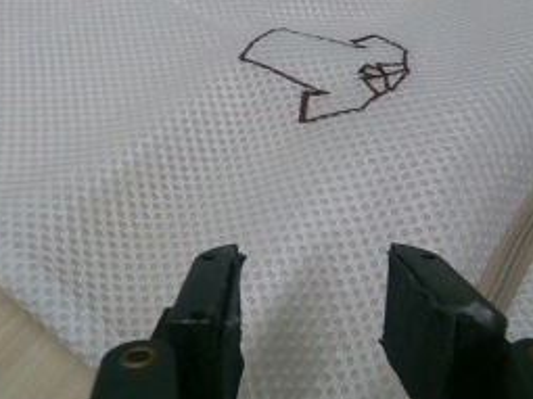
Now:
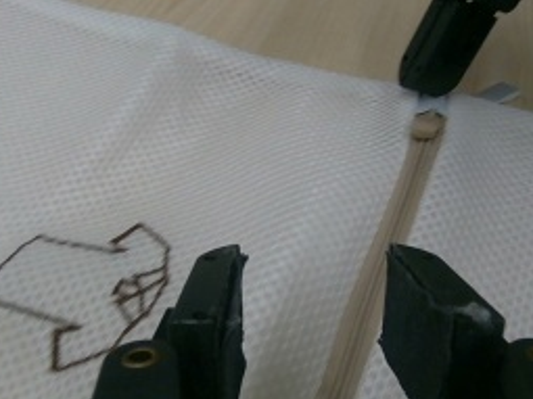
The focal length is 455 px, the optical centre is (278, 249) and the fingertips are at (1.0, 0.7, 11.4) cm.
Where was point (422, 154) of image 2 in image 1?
out of view
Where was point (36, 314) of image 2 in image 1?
[288, 77]
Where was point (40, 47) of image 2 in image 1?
out of view
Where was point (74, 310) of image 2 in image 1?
[322, 79]
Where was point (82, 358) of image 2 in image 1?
[331, 112]
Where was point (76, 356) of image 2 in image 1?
[325, 111]
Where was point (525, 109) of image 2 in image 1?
out of view
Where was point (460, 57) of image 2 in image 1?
out of view
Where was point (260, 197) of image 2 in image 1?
[488, 31]
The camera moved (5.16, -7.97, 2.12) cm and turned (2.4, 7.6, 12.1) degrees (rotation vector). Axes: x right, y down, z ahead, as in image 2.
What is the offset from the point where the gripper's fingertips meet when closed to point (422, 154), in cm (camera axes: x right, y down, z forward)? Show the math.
In image 1: out of view, so can't triangulate
Estimated depth ≈ 20.1 cm
Right of the camera = (x − centre x) × depth ÷ focal length = (422 − 278) × 20.1 ÷ 455 = 6.4 cm
Down from the camera = (y − centre y) × depth ÷ focal length = (154 − 249) × 20.1 ÷ 455 = -4.2 cm
From the fingertips = (right, down, depth) − fingertips = (6.4, -4.2, 20.1) − (1.0, 0.7, 11.4) = (5.4, -4.9, 8.7) cm
If I closed now, would that point be between the fingertips? no
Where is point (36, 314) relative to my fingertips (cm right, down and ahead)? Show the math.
In image 1: (288, 77)
Lens distortion: small
Without the rotation = (288, 77) rotated by (-2.4, -7.6, -12.1) degrees = (194, 105)
Shift in y = 105 − 314 = -209 px
Pixels from centre = 105 − 249 = -144 px
Depth = (focal length × move down − pixels from centre × move ahead) ÷ shift = (455 × (-7.97) − (-144) × 2.12) ÷ (-209) = (-3626.35 − (-305.28)) ÷ (-209) = -3321.07 ÷ (-209) = 15.9 cm
Right of the camera = (x − centre x) × depth ÷ focal length = (36 − 278) × 15.9 ÷ 455 = -8.5 cm
Down from the camera = (y − centre y) × depth ÷ focal length = (314 − 249) × 15.9 ÷ 455 = 2.3 cm
From the fingertips = (right, down, depth) − fingertips = (-8.5, 2.3, 15.9) − (1.0, 0.7, 11.4) = (-9.5, 1.6, 4.5) cm
If I closed now, would that point be between the fingertips? no
